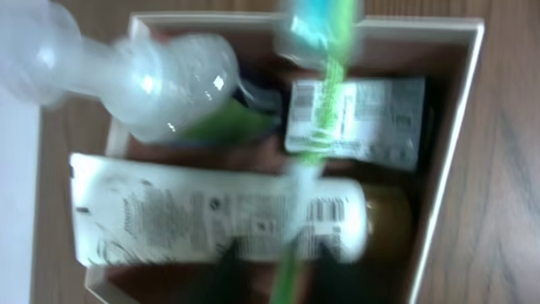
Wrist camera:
**Question:** As viewed from the wrist camera, by how much is the container seen at (415, 46) above or below the gripper's line? I need it in centimeters. A rough figure will do. Leave out the unit. Use signs: + is down.
**Answer:** -6

**Question:** How much farther forward along the approach axis is the container seen at (415, 46) than the fingertips? I need it in centimeters. A rough figure will do. Leave out the unit.
**Answer:** 6

**Question:** Side offset from my fingertips to the container seen at (415, 46)? I need it in centimeters. A rough figure will do. Leave out the unit. Use signs: + is right.
**Answer:** +7

